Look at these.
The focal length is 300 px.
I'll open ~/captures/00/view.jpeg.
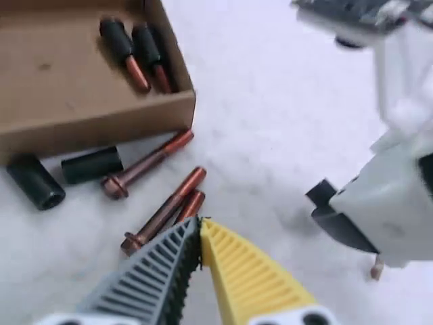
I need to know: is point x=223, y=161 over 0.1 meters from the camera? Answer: yes
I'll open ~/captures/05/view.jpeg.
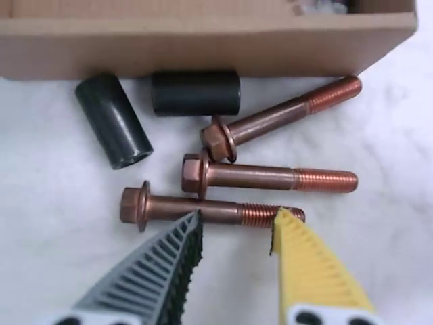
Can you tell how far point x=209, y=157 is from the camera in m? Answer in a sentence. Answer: Point x=209, y=157 sits about 0.165 meters away.
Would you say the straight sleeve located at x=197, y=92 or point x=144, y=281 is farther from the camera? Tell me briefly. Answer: The straight sleeve located at x=197, y=92, by depth.
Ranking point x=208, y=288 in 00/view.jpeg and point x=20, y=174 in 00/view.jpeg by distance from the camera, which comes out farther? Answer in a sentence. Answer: I'd go with point x=208, y=288 in 00/view.jpeg.
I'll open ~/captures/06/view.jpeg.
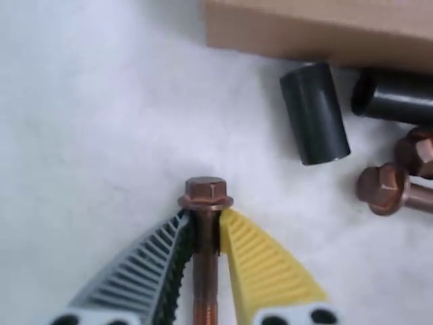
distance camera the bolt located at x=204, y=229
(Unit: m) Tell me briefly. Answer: 0.126 meters.
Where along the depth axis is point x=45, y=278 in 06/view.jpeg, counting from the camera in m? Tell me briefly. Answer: 0.156 meters, roughly.
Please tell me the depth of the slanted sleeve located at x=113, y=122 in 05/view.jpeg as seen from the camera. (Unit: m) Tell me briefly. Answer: 0.157 meters or so.
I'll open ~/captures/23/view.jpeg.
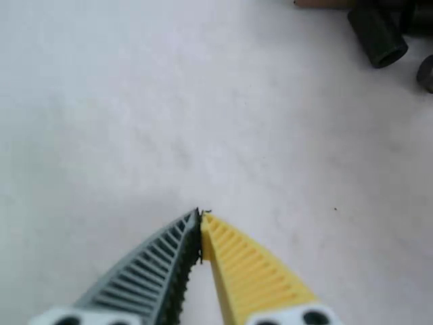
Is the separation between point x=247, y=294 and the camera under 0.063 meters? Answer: no
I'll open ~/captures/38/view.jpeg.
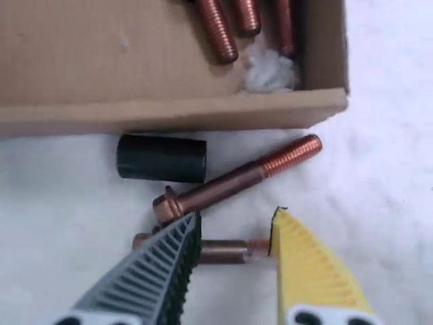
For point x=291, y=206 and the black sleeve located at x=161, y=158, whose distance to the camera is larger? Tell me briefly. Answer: point x=291, y=206
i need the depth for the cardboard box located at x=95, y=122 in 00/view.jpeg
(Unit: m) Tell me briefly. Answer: About 0.192 meters from the camera.
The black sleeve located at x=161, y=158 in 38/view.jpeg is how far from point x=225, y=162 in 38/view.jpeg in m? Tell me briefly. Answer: approx 0.040 meters
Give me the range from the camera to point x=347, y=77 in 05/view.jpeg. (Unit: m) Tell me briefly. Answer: 0.186 meters, roughly.
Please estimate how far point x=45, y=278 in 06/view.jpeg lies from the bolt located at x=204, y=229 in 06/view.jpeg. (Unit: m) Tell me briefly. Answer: Roughly 0.092 meters.
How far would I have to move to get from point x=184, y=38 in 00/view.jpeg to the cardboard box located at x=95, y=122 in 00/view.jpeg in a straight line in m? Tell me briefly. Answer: Approximately 0.160 meters.
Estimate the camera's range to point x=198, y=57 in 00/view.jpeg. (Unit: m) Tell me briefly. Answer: About 0.305 meters from the camera.
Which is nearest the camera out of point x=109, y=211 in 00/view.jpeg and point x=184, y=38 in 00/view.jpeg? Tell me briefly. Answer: Point x=109, y=211 in 00/view.jpeg, I think.
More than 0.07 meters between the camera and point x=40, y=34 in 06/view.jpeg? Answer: yes
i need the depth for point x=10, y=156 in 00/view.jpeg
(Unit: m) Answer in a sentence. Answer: I'd say 0.183 meters.
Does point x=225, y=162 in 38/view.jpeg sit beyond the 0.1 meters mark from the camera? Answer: yes
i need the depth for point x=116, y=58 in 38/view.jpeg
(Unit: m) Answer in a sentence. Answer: It's roughly 0.168 meters from the lens.
